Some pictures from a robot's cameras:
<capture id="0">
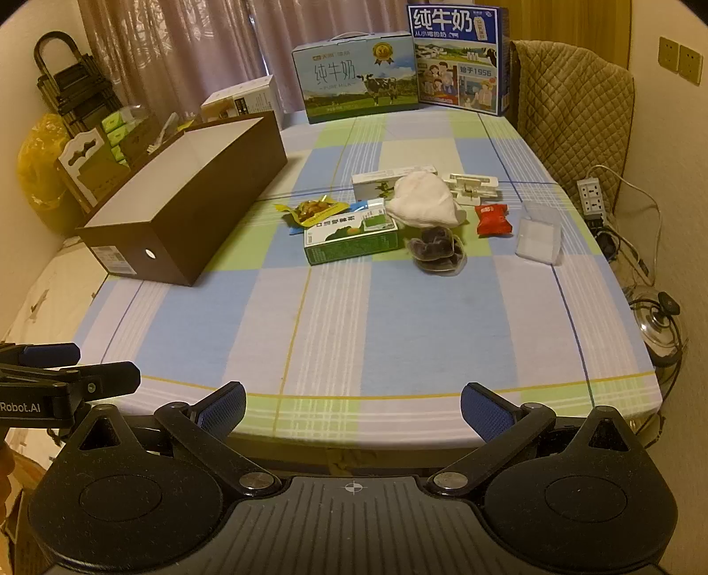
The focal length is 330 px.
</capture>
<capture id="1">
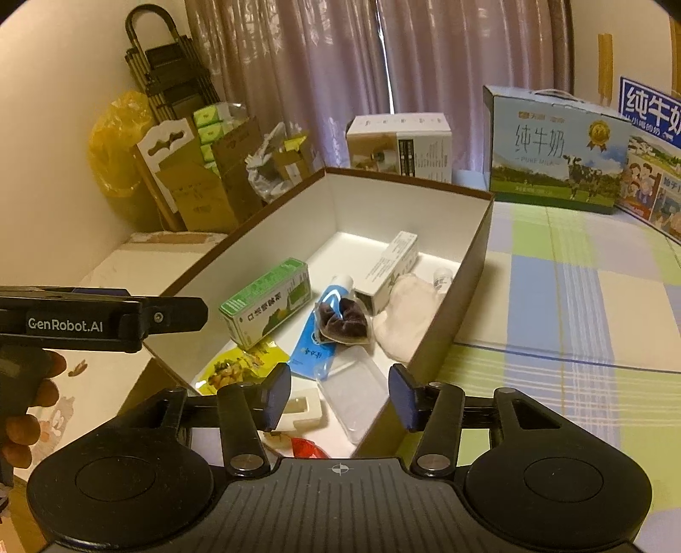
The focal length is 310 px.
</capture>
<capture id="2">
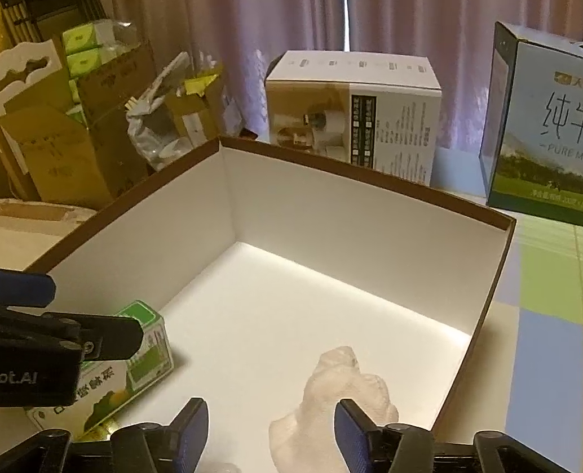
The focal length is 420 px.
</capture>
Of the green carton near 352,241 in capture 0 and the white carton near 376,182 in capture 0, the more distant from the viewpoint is the white carton.
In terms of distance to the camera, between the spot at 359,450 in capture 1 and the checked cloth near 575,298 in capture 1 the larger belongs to the checked cloth near 575,298 in capture 1.
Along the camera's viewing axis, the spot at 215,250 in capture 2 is 0.379 m out.
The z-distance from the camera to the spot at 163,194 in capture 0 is 0.565 m.
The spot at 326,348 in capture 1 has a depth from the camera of 0.332 m.
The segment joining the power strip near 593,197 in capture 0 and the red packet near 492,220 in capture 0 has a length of 0.656 m.
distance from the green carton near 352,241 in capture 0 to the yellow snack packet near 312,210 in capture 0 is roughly 0.079 m
